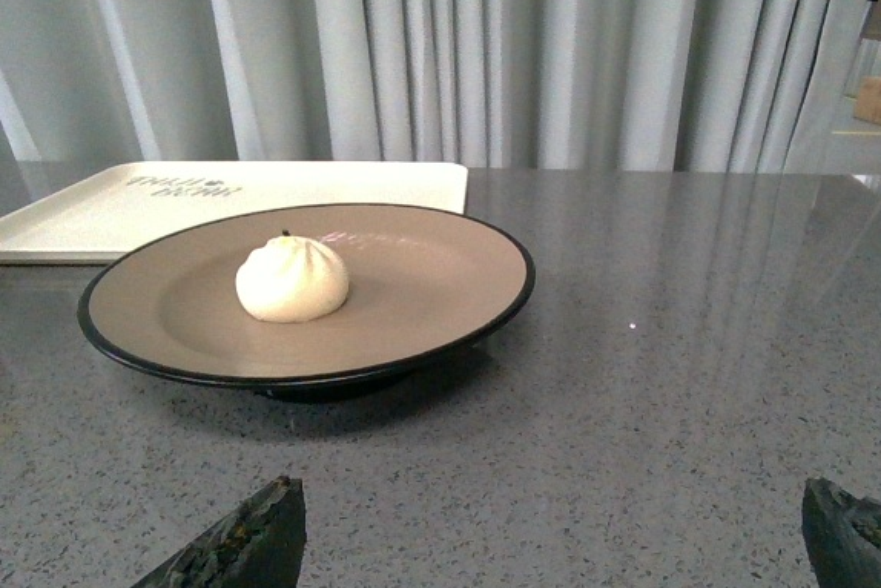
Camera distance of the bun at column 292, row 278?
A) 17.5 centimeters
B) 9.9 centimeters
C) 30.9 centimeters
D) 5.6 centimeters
C) 30.9 centimeters
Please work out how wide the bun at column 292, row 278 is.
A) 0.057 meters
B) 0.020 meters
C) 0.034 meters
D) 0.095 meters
A) 0.057 meters
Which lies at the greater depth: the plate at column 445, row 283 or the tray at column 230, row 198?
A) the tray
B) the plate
A) the tray
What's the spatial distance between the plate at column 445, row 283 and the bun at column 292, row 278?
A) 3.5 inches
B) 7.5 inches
A) 3.5 inches
